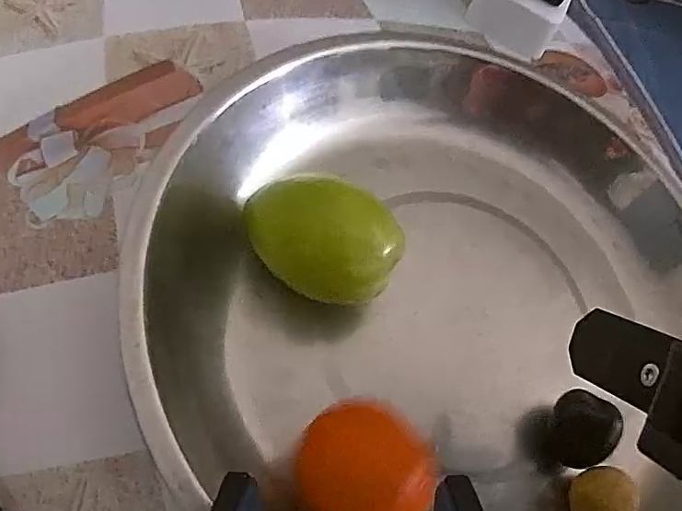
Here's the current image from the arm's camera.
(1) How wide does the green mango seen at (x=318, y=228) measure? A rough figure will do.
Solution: That'd be about 2 inches.
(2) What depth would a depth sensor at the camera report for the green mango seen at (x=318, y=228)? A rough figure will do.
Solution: About 7 inches from the camera.
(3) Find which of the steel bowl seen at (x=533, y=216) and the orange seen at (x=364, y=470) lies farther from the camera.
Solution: The steel bowl, I'd say.
